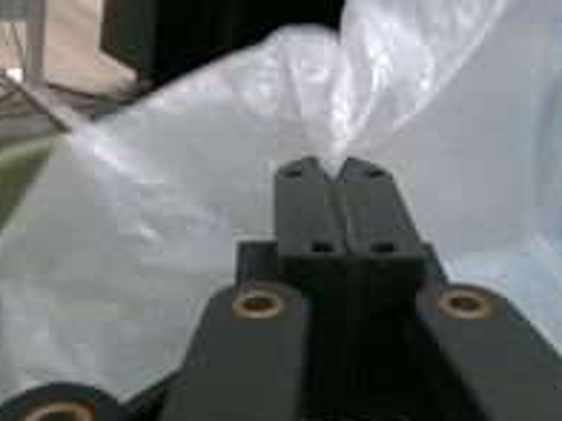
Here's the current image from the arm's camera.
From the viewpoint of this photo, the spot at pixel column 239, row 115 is 166 millimetres away.
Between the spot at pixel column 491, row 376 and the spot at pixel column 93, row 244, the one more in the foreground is the spot at pixel column 491, row 376.
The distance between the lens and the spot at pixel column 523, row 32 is 164 millimetres.
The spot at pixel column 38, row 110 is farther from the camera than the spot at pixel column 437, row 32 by 1843 millimetres.
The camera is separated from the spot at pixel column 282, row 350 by 68 millimetres.
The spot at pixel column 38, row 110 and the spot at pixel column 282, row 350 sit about 2114 millimetres from each other.
